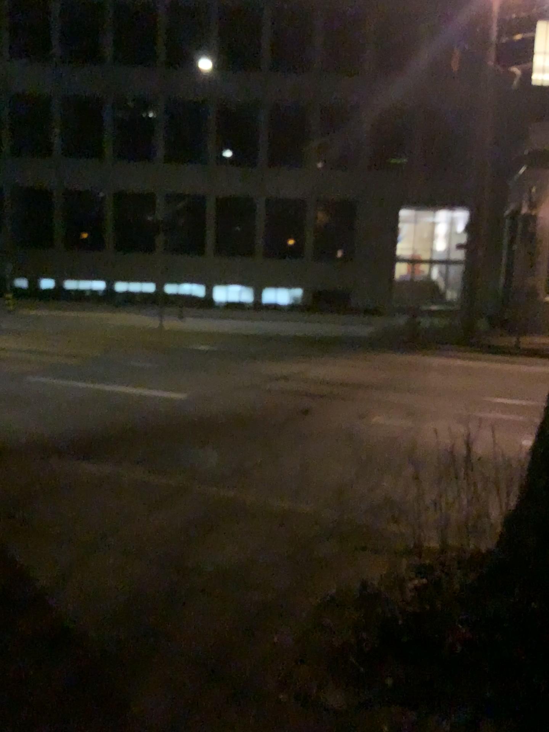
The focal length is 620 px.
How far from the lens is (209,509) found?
163 inches

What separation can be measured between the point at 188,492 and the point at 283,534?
1.07 m

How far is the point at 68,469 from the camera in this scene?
16.2ft

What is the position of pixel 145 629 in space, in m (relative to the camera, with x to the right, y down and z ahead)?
(-0.52, 1.12, 2.54)

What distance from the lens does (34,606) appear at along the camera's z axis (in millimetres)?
2684

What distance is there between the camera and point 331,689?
2.15 metres

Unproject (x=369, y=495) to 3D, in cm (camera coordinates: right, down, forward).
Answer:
(73, 104, 470)

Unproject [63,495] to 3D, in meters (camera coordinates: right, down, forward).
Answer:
(-1.47, 0.95, 4.30)

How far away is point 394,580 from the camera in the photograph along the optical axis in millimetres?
2809

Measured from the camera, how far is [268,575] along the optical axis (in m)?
3.06

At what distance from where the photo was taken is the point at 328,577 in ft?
9.94

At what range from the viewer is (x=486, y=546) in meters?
2.82

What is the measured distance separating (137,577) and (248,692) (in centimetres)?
100

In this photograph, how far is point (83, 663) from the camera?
2.33 metres
